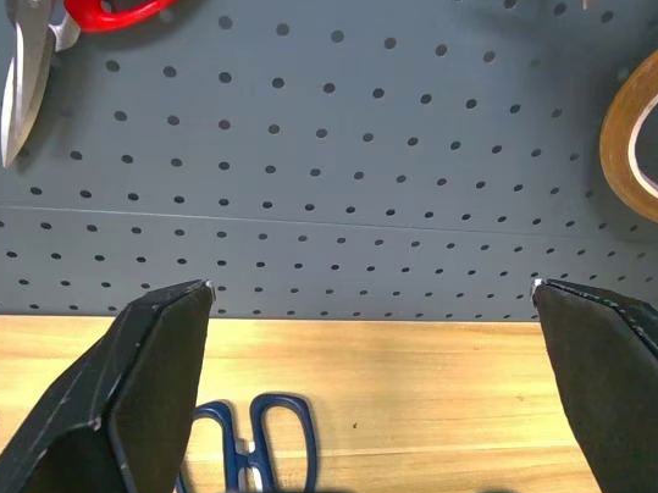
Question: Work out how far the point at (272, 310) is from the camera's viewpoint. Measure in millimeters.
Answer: 343 mm

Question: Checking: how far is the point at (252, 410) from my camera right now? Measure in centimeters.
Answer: 28.8 cm

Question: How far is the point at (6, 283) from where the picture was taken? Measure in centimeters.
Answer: 29.8 cm

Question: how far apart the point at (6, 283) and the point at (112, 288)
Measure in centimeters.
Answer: 6.3 cm

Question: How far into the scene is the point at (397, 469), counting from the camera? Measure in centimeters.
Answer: 28.1 cm

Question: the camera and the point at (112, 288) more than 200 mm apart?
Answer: yes

